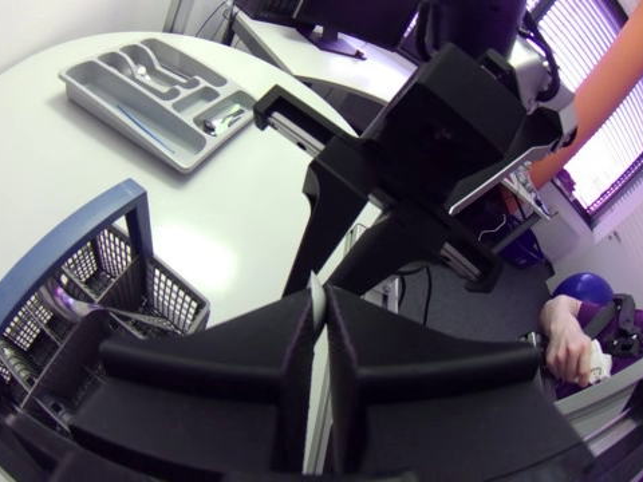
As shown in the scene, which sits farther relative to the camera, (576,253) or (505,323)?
(576,253)

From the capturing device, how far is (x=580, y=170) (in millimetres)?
2143

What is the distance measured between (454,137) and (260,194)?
0.419 metres

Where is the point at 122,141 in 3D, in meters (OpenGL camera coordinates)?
(-0.331, 0.159, -0.405)

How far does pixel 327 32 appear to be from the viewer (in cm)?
120.1

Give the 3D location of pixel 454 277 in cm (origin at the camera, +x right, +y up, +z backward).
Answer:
(88.2, -25.5, -187.4)

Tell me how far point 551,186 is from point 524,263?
77.1 cm

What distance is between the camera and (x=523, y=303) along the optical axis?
2.176m

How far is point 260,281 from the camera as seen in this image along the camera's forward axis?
402 millimetres

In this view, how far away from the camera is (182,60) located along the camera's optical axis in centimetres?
55.3

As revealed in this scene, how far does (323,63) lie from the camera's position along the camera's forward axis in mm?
1032

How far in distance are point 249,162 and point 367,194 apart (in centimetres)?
43.3

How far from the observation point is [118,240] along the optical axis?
0.235 m

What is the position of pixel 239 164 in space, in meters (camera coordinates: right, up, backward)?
(-0.144, 0.133, -0.505)

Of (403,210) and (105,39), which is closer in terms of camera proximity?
(403,210)

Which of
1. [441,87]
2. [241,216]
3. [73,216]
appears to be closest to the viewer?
[441,87]

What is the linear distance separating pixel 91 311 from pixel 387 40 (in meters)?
1.664

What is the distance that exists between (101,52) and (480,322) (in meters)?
2.202

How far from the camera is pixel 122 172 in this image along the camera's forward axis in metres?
0.379

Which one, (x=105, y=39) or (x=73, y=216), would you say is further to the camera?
(x=105, y=39)

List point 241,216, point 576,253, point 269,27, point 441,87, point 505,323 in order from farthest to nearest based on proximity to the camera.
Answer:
point 576,253 → point 505,323 → point 269,27 → point 241,216 → point 441,87

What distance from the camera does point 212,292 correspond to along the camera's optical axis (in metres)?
0.360

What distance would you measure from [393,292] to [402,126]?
0.360 meters
